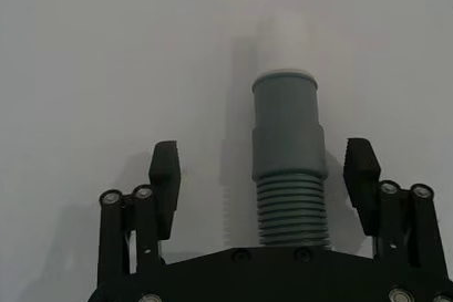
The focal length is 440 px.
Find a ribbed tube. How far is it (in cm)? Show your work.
Position in the image: (290, 198)
Edges: (258, 213), (324, 209)
Size in the image = sqrt((324 - 258)**2 + (213 - 209)**2) = 66 px
True size ~ 2.3 cm
Depth = focal length * true size / size in the image = 440 * 2.3 / 66 = 15.3 cm
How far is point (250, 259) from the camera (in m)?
0.109
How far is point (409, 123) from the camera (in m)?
0.180
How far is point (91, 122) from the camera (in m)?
0.190
